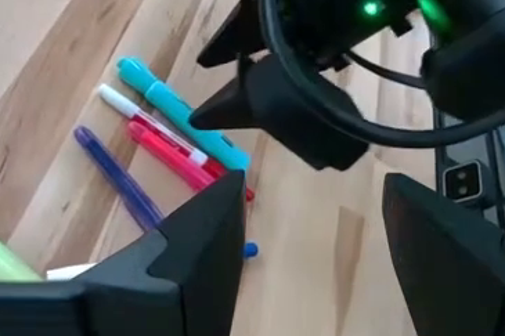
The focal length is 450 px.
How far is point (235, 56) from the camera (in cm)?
33.2
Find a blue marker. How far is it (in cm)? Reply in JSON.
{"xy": [136, 73], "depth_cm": 32.4}
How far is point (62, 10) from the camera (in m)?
0.33
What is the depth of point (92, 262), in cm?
26.5
